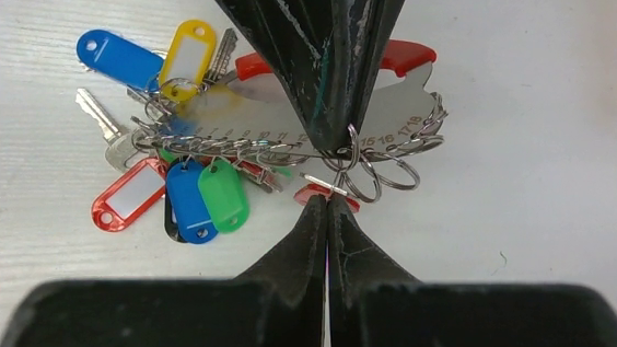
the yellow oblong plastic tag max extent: 5 centimeters
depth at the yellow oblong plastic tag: 24 centimeters
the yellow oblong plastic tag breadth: 2 centimeters
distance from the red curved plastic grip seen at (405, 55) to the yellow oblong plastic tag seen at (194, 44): 12 centimeters
